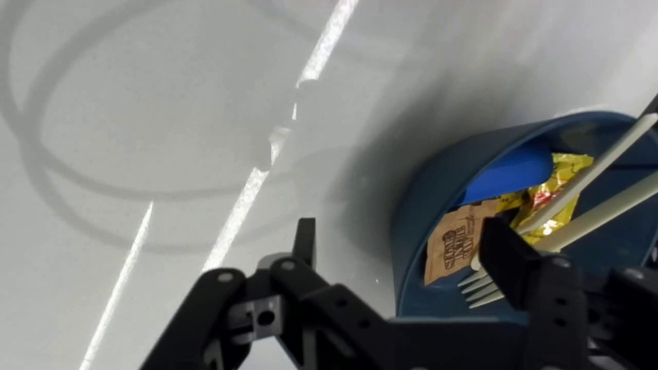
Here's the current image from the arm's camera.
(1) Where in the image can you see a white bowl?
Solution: I can't see the white bowl here.
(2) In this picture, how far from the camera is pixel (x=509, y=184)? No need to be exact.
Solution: Around 21 centimetres.
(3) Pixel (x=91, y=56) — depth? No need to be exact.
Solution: 15 centimetres from the camera.
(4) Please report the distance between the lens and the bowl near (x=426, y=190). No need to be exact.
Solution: Roughly 20 centimetres from the viewpoint.
